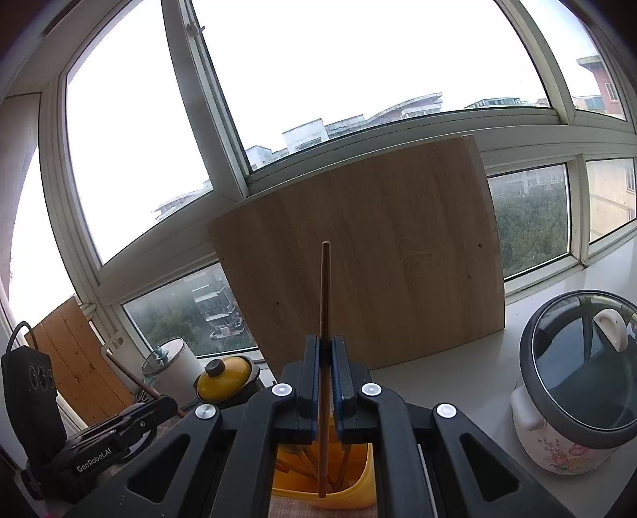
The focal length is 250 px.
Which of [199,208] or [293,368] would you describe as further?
[199,208]

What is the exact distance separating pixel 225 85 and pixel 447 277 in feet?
2.12

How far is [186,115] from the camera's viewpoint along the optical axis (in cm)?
42.1

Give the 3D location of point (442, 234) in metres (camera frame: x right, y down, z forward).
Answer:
(0.219, -0.078, 0.399)

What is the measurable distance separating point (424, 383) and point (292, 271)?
0.34 meters

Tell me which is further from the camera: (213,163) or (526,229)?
(526,229)

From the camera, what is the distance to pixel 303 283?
46.5cm

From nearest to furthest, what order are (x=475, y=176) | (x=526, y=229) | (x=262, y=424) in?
1. (x=262, y=424)
2. (x=475, y=176)
3. (x=526, y=229)

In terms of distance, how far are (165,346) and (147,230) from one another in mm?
349

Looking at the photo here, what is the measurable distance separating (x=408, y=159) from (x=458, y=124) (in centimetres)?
18.9

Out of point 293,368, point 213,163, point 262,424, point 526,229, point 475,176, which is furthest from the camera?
point 526,229

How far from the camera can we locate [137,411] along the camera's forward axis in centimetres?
13.2

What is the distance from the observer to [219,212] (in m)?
0.47

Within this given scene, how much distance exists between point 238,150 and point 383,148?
310 millimetres

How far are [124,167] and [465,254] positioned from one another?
890 millimetres

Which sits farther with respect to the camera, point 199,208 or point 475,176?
point 199,208

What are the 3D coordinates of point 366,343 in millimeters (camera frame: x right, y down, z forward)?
(94, 135, 486)

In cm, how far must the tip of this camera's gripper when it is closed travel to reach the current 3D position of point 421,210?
35.1

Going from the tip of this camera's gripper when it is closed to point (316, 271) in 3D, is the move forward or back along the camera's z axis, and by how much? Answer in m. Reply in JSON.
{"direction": "forward", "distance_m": 0.326}

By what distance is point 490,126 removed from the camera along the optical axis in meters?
0.37

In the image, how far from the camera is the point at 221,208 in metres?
0.47

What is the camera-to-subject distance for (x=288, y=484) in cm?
25.3

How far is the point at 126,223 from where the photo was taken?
21.64 inches

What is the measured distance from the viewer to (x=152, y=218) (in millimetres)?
533

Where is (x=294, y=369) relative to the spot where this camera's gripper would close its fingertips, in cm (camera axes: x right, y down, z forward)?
(-1.2, 0.1, -3.4)

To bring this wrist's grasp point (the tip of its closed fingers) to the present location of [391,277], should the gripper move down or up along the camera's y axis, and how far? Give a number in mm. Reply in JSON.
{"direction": "up", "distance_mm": 35}

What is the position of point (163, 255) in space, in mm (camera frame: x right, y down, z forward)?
(-401, -55, 529)
